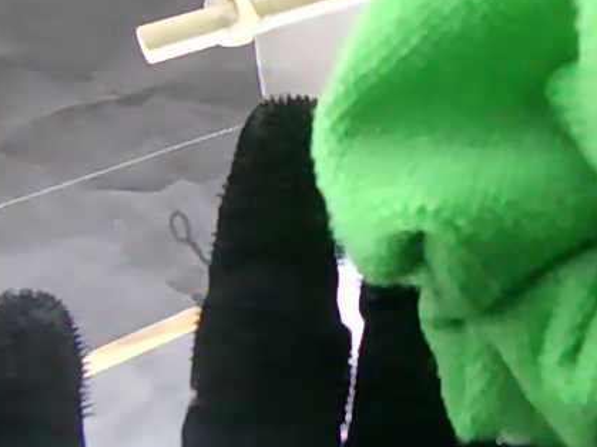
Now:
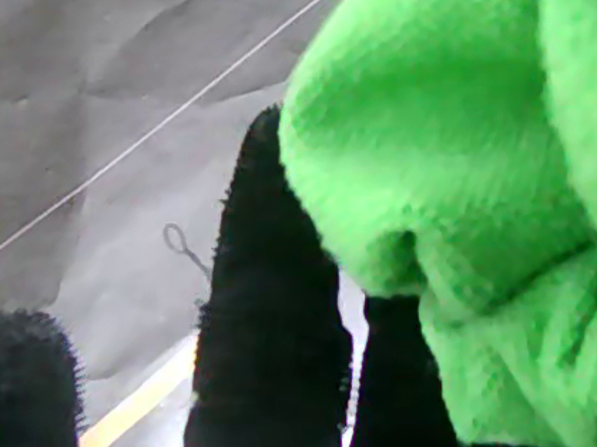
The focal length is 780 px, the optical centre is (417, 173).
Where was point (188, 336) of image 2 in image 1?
out of view
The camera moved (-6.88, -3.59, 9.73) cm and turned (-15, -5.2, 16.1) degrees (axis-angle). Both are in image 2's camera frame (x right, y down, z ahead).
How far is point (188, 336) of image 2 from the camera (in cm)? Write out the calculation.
Same point in image 1: out of view, so can't triangulate
Depth ≈ 53.5 cm
